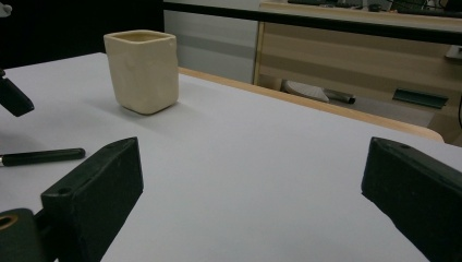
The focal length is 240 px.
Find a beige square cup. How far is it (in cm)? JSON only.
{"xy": [140, 49], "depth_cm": 30.0}
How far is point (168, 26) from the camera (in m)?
1.768
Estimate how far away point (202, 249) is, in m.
0.177
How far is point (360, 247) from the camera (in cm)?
18.7
